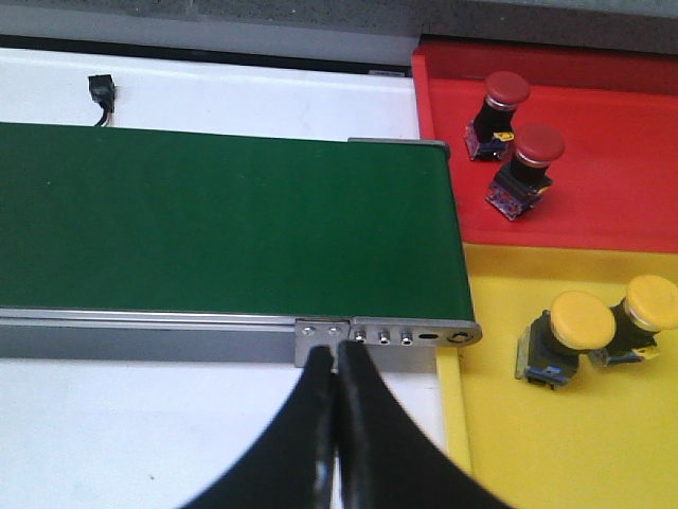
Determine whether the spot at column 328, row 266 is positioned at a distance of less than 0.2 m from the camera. no
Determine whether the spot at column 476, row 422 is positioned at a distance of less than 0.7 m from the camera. yes
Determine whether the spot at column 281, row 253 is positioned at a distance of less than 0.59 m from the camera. yes
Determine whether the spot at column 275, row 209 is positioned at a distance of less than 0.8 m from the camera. yes
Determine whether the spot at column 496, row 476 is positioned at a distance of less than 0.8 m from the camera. yes
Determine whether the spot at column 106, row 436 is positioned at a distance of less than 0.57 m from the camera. yes
